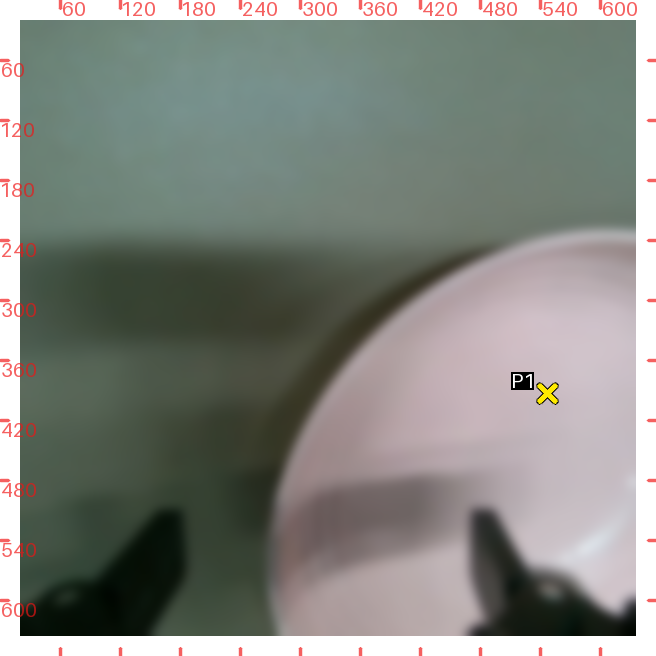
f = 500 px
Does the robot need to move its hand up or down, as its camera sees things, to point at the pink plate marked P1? Up.
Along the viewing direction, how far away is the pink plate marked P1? 6.9 inches.
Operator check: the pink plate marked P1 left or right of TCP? Right.
